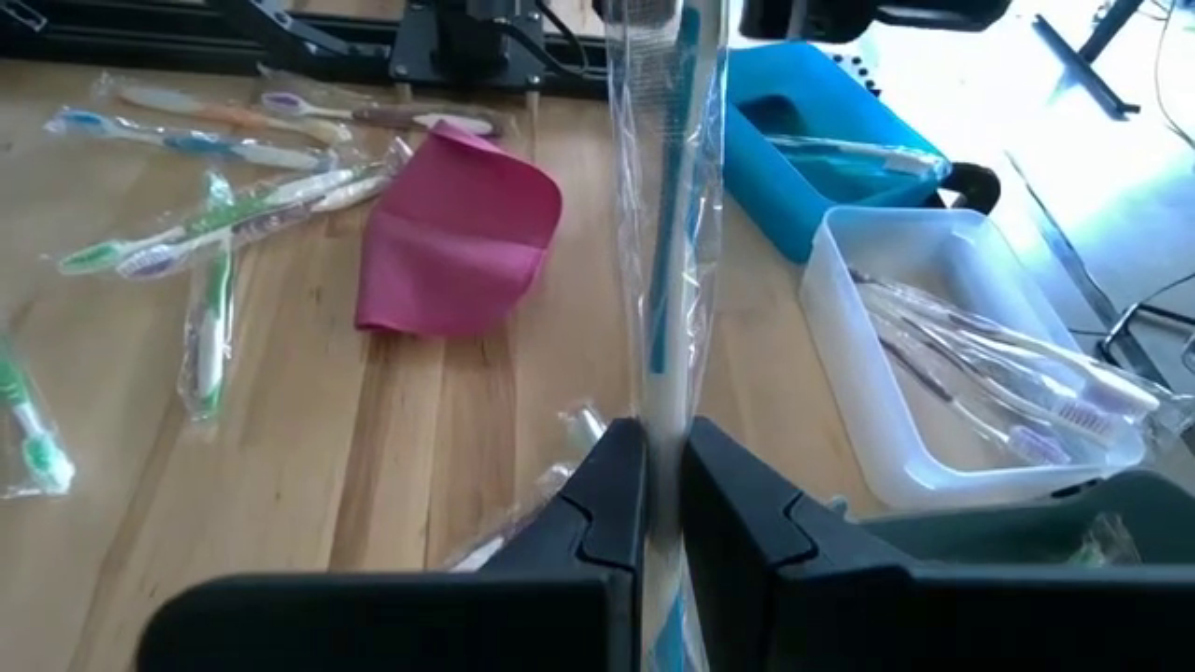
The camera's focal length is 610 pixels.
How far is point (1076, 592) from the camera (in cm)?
3.4
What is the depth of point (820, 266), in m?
0.387
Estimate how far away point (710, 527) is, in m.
0.079
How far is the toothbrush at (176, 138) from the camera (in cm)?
44.0
